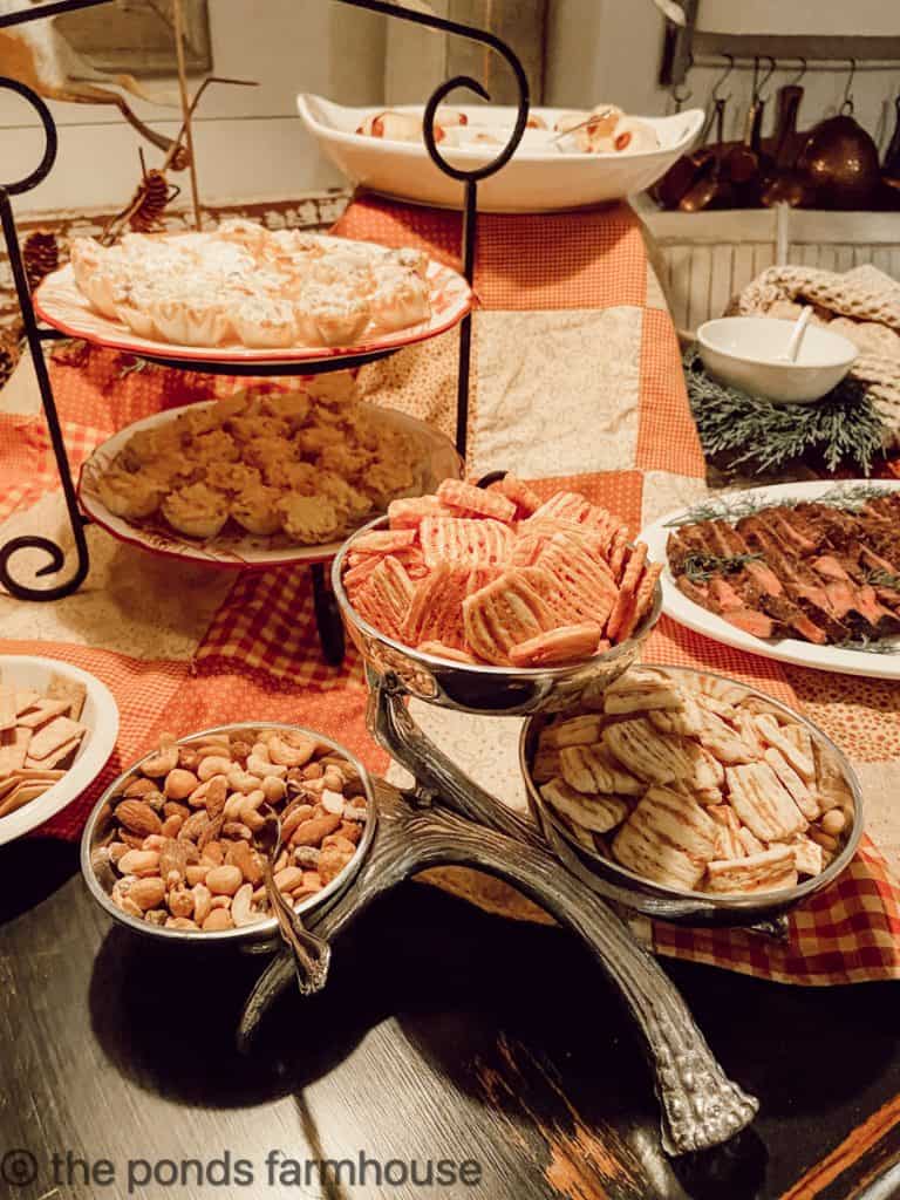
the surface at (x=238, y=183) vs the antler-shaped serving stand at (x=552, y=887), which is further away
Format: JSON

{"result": "surface at (x=238, y=183)"}

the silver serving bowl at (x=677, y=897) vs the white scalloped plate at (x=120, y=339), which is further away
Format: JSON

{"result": "white scalloped plate"}

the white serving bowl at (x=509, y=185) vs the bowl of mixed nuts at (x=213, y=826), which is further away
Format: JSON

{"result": "white serving bowl"}

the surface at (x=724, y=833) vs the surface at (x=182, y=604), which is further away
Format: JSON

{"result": "surface at (x=182, y=604)"}

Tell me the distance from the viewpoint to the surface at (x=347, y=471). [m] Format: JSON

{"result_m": 0.926}

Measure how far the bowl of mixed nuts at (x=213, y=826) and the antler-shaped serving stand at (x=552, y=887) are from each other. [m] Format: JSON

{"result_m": 0.170}

